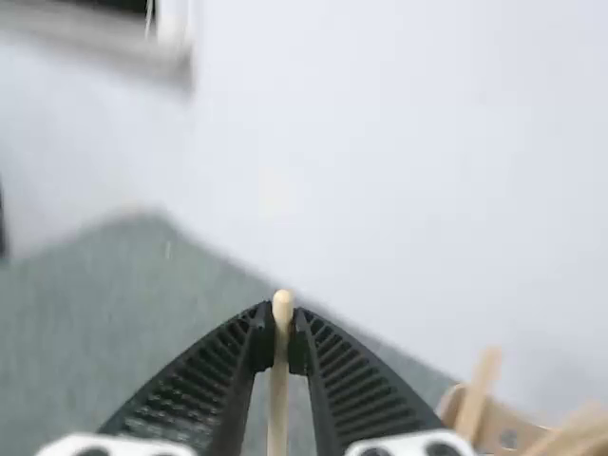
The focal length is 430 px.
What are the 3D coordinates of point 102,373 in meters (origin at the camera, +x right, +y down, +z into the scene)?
(-0.219, 0.152, 0.448)

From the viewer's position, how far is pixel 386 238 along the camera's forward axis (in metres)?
0.492

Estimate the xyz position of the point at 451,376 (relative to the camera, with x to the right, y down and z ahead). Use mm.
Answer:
(159, 170, 492)

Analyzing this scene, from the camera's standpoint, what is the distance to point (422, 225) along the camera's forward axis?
1.506ft

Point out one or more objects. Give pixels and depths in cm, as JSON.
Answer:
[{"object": "grey carpet", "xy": [105, 275], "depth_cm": 58.3}, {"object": "white wall", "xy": [399, 142], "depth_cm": 43.4}]

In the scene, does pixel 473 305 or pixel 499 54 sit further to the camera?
pixel 473 305

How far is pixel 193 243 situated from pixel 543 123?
1.623 feet

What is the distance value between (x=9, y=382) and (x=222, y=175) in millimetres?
337

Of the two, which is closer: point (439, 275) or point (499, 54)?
point (499, 54)

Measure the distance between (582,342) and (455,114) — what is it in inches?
9.88

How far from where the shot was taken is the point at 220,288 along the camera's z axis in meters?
0.574

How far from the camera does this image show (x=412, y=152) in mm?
430

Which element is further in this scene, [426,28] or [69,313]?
[69,313]

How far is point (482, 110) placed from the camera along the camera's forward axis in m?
0.378

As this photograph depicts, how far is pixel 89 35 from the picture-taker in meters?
0.628

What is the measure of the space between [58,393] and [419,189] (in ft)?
1.365

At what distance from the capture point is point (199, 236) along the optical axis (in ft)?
2.243

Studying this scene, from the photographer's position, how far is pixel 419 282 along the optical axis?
491 mm
